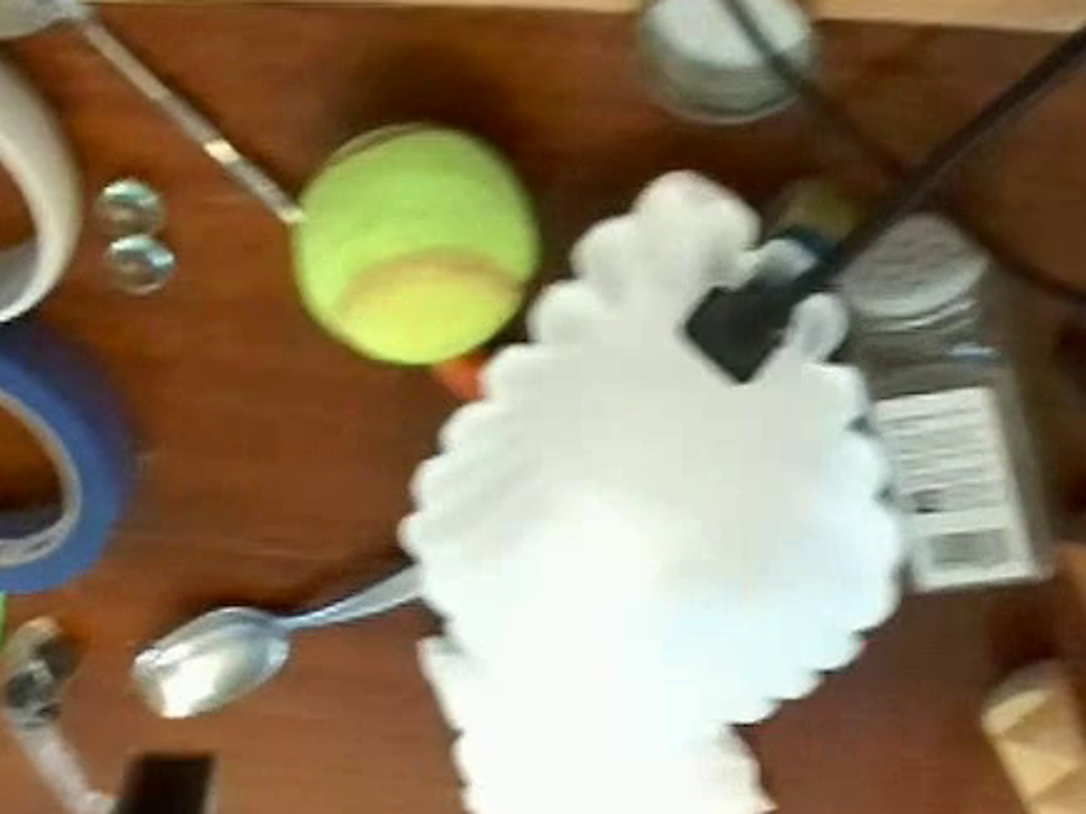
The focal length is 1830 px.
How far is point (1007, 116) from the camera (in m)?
0.446
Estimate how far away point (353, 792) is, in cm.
76.2
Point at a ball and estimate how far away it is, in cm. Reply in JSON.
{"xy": [413, 203], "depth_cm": 46.7}
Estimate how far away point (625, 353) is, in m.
0.515
